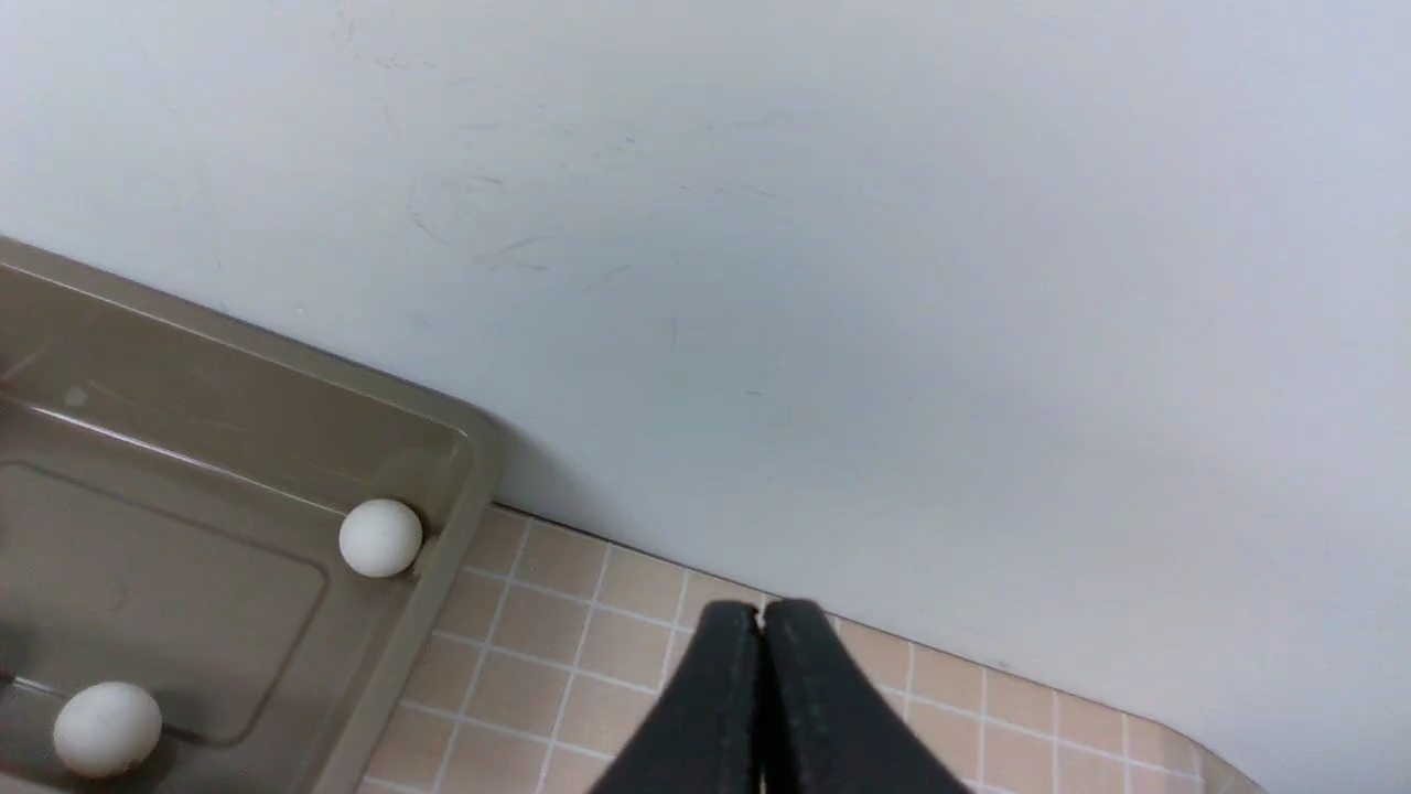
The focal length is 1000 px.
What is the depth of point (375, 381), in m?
0.489
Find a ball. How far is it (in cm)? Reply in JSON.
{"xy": [379, 536], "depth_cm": 50.1}
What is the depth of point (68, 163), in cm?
42.7
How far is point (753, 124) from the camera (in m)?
0.343
